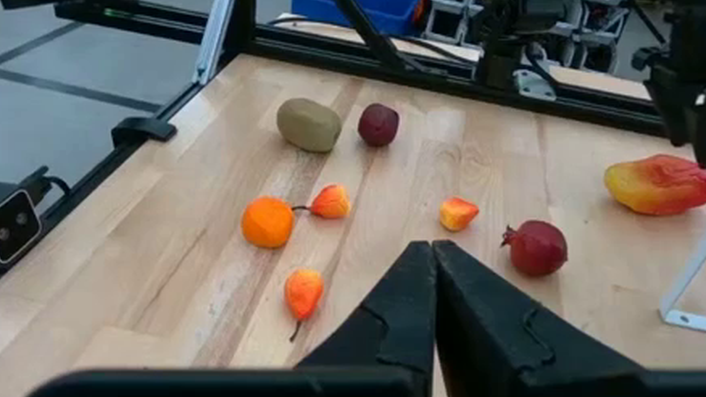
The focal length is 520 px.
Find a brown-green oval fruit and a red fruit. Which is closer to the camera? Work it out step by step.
Brown-green oval fruit: at (308, 123), depth ≈ 54.3 cm
Red fruit: at (534, 241), depth ≈ 43.6 cm
Comparison: 43.6 < 54.3
Closer: red fruit
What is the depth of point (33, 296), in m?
0.37
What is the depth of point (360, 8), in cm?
69.6
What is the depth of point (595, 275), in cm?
46.4
